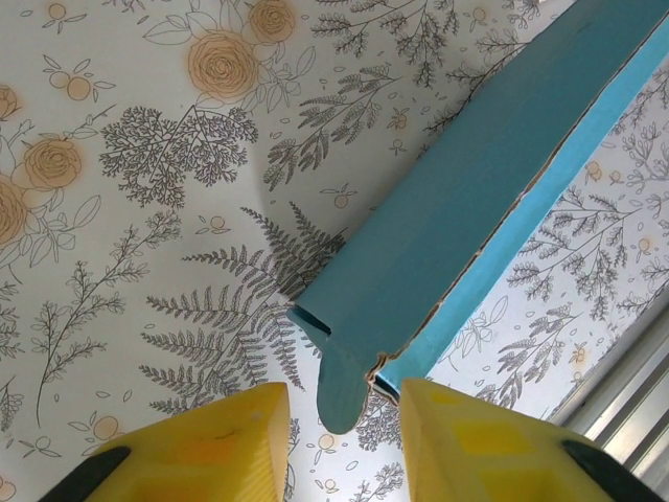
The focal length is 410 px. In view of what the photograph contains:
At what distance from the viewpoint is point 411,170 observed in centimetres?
25.0

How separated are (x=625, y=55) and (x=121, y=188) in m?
0.232

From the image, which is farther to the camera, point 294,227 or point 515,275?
point 515,275

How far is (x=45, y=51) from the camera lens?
216 millimetres

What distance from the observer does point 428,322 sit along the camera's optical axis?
0.355 ft

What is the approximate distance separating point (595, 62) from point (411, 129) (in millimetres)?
130

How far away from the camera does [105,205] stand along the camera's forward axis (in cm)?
22.0

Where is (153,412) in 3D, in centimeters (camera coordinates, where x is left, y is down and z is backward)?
(10.2, 8.9, -22.3)

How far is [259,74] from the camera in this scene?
239 mm

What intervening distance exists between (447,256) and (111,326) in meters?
0.189

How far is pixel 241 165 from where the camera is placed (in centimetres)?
23.6

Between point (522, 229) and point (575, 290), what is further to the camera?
point (575, 290)

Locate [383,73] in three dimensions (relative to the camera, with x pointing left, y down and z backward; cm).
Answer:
(-2.8, -11.2, -25.6)

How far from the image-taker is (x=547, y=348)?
0.276 m

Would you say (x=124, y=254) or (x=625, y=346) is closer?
(x=124, y=254)

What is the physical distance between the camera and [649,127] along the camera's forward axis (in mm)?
299

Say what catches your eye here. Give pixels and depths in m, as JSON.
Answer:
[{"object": "box", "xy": [448, 241], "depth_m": 0.124}]

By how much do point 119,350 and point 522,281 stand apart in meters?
0.251
